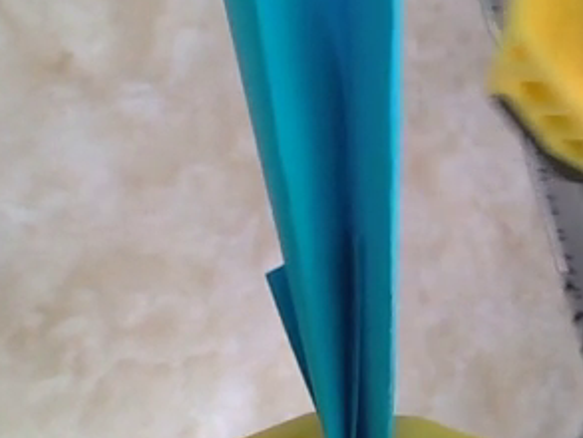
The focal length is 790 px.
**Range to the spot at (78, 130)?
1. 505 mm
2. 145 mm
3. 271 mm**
3.

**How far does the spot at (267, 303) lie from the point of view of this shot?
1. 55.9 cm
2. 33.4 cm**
2.

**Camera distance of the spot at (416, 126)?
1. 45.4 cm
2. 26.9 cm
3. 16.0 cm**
1.

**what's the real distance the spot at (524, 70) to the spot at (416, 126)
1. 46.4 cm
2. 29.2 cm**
2.

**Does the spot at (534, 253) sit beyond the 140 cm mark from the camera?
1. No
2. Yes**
1.

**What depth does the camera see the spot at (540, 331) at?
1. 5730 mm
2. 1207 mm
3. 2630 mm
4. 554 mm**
4.

